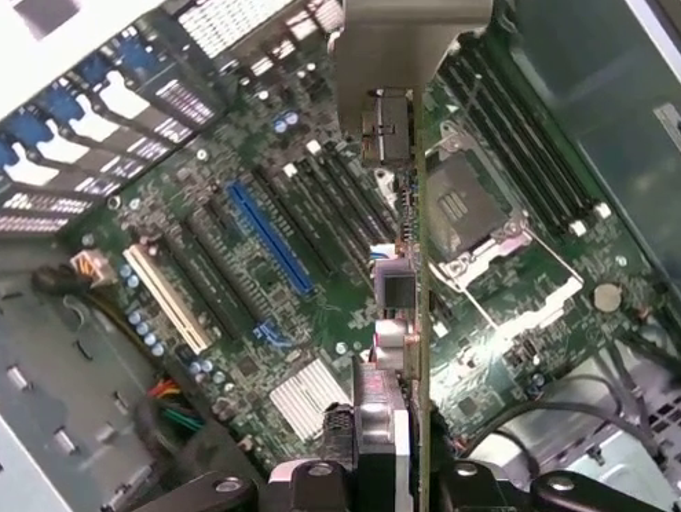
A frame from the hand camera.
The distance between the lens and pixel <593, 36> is 26.6cm.
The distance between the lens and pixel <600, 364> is 38.0cm.
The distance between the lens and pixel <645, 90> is 25.4cm.
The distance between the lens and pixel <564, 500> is 9.4cm.
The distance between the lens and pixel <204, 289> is 37.8cm.
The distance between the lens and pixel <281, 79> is 37.3cm.
